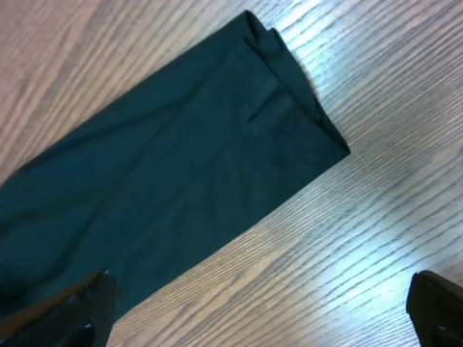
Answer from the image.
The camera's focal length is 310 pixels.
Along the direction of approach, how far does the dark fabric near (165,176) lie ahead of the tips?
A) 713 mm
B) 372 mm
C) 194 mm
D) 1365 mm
C
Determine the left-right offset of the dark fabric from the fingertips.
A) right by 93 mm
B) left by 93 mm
B
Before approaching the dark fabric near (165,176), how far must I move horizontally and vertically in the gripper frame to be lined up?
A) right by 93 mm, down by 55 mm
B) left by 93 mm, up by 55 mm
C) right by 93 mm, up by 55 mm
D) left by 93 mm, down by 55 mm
D
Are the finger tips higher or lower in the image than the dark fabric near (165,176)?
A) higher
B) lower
B
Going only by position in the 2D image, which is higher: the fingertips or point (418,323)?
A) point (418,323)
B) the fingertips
B
